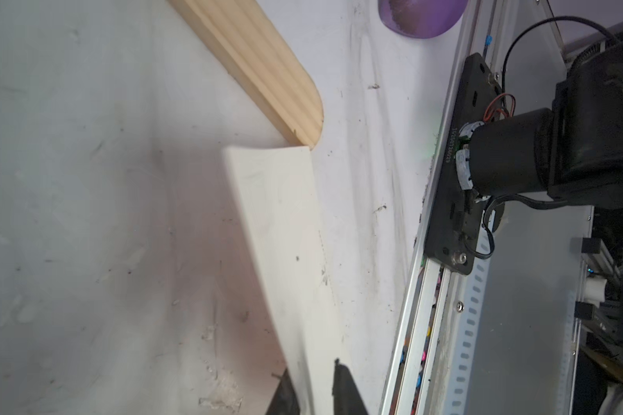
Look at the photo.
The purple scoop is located 10 in from the end effector's fingertips.
